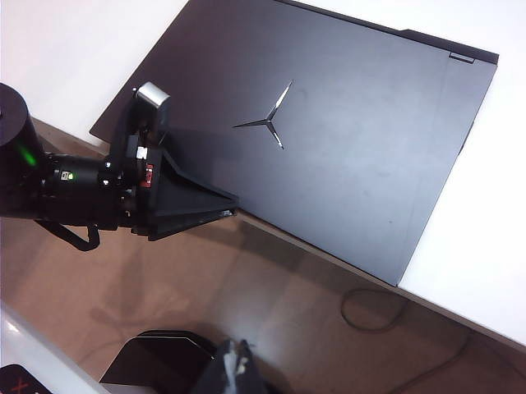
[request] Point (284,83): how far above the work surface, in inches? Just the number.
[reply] 0.8
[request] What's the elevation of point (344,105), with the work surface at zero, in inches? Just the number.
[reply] 0.8
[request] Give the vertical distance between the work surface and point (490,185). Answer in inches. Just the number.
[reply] 0.0
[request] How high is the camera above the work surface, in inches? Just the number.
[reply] 13.7
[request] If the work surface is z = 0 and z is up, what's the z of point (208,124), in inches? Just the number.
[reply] 0.8
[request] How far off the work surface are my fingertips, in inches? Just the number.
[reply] 9.8
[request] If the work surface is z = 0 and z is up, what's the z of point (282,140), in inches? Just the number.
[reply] 0.8
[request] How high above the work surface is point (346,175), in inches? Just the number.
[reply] 0.8
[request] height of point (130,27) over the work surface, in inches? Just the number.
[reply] 0.0
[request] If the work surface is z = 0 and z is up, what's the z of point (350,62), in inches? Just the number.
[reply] 0.8
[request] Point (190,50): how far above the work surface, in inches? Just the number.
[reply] 0.8
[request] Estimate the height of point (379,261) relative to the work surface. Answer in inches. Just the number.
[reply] 0.9
